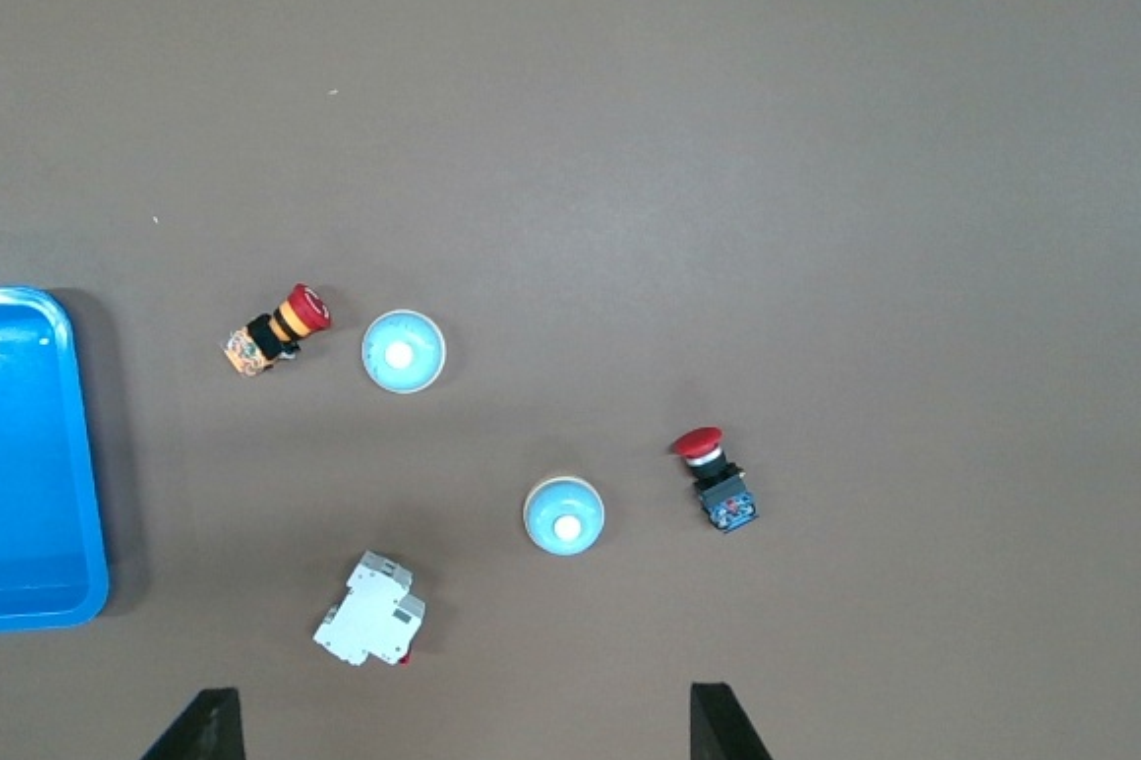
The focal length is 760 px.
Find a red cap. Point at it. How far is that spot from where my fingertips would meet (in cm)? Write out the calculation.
Where the fingertips would meet: pixel (466, 699), depth ≈ 16.4 cm
Red cap: pixel (307, 306), depth ≈ 55.8 cm
Ahead = object depth - fingertip depth = 55.8 - 16.4 = 39.4 cm
Right of the fingertips ≈ -14.2 cm
Down from the fingertips ≈ -14.5 cm
Total distance = sqrt(ahead^2 + right^2 + down^2) = sqrt(39.4^2 + (-14.2)^2 + (-14.5)^2) = 44.3 cm
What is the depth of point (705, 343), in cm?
60.0
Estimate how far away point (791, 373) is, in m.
0.605
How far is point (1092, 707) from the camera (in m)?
0.651
